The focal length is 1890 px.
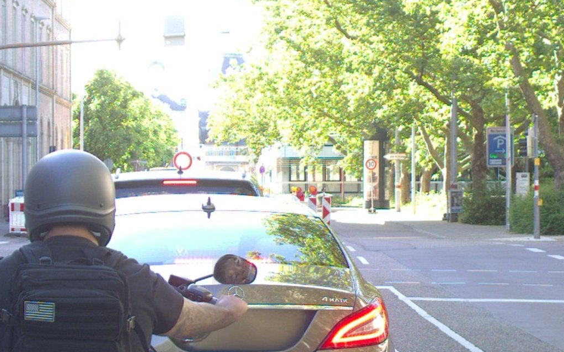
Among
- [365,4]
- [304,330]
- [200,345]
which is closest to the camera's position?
[200,345]

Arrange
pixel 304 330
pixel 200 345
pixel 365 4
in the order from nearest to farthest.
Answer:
pixel 200 345
pixel 304 330
pixel 365 4

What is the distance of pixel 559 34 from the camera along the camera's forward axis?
2287 inches

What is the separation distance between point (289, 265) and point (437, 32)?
204 ft

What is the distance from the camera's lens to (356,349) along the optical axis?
9216 mm

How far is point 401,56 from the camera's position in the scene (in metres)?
73.0

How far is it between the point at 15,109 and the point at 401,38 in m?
14.8

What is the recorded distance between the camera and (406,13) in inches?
2734

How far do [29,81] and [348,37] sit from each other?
1331 centimetres

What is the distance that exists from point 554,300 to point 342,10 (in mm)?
51988

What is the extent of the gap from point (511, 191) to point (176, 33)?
75.7ft

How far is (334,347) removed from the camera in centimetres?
921

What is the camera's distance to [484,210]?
7136 centimetres

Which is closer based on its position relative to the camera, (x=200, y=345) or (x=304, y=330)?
(x=200, y=345)

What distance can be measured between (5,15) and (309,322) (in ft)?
194

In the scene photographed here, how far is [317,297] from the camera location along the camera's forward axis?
9.23 m

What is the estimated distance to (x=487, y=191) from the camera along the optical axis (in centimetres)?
7260

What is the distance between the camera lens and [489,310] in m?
23.0

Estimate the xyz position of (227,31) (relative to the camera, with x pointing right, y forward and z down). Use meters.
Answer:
(-1.50, 51.81, -3.95)

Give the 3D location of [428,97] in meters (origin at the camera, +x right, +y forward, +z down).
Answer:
(5.80, 74.94, -3.11)

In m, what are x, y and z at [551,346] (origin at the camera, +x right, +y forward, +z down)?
(2.54, 17.85, 1.60)
